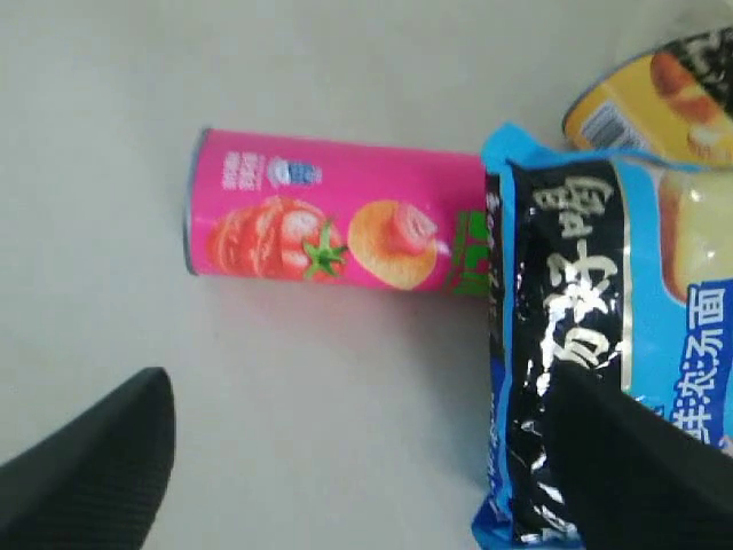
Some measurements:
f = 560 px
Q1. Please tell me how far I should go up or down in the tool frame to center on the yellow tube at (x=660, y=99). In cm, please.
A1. 4.4 centimetres up.

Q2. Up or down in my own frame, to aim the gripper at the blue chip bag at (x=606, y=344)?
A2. Down.

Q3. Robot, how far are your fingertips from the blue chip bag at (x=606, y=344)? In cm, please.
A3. 11.5 centimetres.

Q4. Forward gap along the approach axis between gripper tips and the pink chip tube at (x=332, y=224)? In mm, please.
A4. 112 millimetres.

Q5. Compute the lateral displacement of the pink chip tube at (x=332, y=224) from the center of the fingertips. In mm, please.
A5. 11 millimetres left.

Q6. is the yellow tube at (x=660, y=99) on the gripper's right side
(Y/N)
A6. Y.

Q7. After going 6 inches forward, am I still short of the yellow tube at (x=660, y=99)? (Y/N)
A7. Y.

